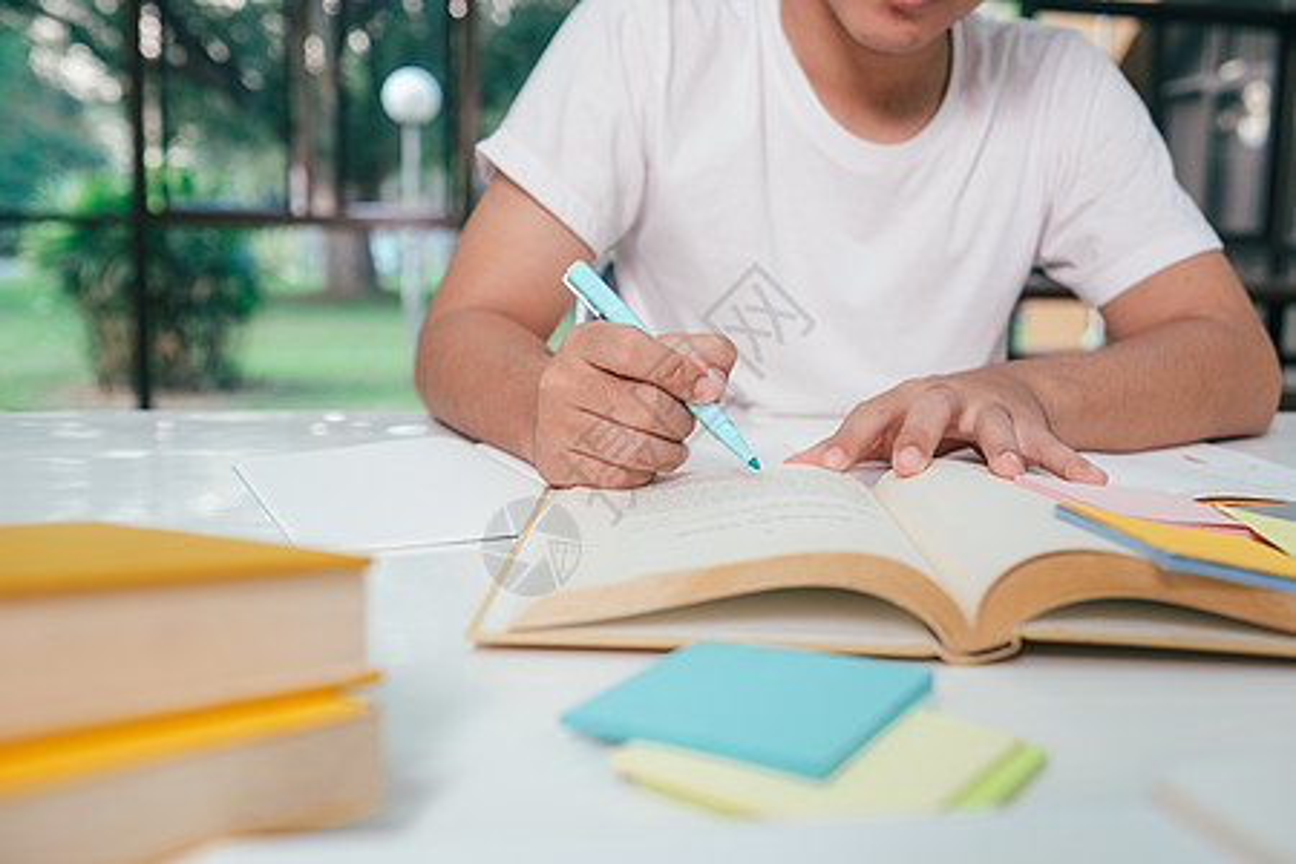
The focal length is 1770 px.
<question>depth check: the teal sticky note at (x=756, y=704) vs the book page at (x=727, y=522), which is farther</question>
<answer>In this photo, of the teal sticky note at (x=756, y=704) and the book page at (x=727, y=522), the more distant one is the book page.</answer>
<question>Tell me which of the stack of sticky note at (x=799, y=735) and the teal pen at (x=629, y=318) sits nearer to the lens.</question>
<answer>Between the stack of sticky note at (x=799, y=735) and the teal pen at (x=629, y=318), the one more in the foreground is the stack of sticky note.</answer>
<question>How long would the teal sticky note at (x=756, y=704) be if I held it up to a ruler?</question>
<answer>The actual length of the teal sticky note at (x=756, y=704) is close to 10.6cm.</answer>
